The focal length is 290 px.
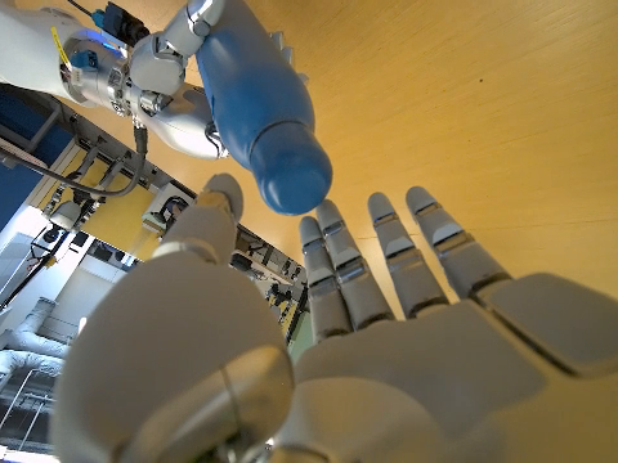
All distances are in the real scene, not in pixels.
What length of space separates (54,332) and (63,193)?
12.820 ft

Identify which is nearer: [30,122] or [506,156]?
[506,156]

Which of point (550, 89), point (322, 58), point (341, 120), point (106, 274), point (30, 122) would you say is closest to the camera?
point (550, 89)

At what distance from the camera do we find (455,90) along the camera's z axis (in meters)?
0.371

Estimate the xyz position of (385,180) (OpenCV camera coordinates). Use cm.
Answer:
(15.2, -9.1, 57.5)

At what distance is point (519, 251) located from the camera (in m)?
0.586

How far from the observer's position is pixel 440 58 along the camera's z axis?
345 millimetres

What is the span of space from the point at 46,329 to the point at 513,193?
8.165 meters

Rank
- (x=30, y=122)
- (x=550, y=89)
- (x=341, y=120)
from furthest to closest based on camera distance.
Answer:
(x=30, y=122), (x=341, y=120), (x=550, y=89)

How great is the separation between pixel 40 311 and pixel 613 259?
26.927 feet

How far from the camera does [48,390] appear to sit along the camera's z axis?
462.0 cm

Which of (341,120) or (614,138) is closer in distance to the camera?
(614,138)

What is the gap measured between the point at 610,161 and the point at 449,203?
217 mm

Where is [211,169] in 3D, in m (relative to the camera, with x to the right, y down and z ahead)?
(-0.310, -0.180, 0.913)

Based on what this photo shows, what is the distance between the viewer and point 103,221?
4473 millimetres

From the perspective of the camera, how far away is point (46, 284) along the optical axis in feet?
19.257

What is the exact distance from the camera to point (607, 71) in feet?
0.966

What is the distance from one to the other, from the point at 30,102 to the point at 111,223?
5.884ft

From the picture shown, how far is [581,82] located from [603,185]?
166 millimetres

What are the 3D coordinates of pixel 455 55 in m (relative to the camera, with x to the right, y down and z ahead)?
(0.165, -0.182, 0.337)

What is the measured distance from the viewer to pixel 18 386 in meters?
4.326

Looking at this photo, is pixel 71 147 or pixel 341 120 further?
pixel 71 147

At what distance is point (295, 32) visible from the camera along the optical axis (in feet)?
1.284
